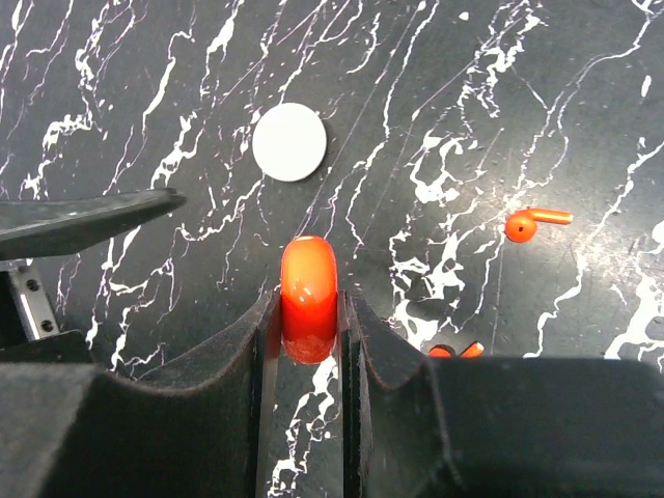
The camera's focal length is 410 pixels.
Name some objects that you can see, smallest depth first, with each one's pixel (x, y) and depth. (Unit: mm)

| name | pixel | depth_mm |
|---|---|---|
| small orange plastic part | [309, 283] | 140 |
| small orange plastic part | [521, 226] | 216 |
| white round disc | [289, 141] | 261 |

